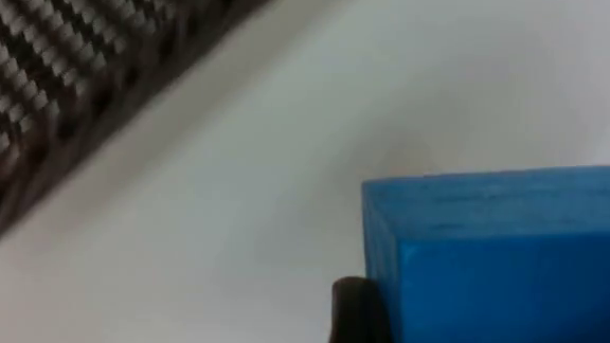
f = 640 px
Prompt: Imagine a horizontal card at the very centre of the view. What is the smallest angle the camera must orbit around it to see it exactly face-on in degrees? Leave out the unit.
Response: 17

